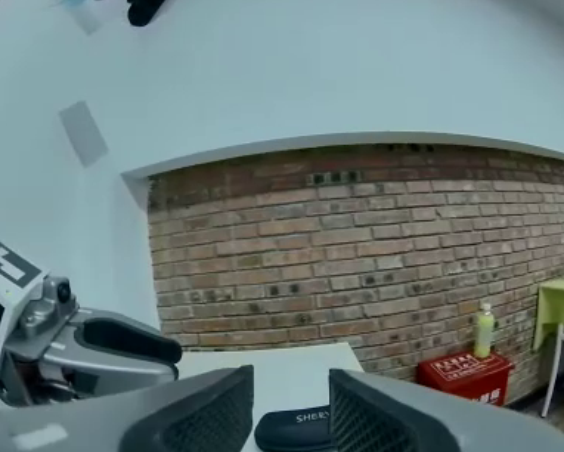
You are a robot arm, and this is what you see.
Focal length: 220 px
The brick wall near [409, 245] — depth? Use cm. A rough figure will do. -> Approx. 78 centimetres
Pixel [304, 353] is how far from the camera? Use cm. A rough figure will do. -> Approx. 53 centimetres
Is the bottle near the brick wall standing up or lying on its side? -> Standing up
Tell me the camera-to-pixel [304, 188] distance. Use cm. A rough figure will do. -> Approx. 84 centimetres
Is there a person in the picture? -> No, there is no person in view.
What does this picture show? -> A gripper's dark fingers reach towards a black case on a white surface, with another robot gripper on the left and a brick wall, a red box and a bottle in the background.
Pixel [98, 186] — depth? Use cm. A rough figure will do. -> Approx. 67 centimetres
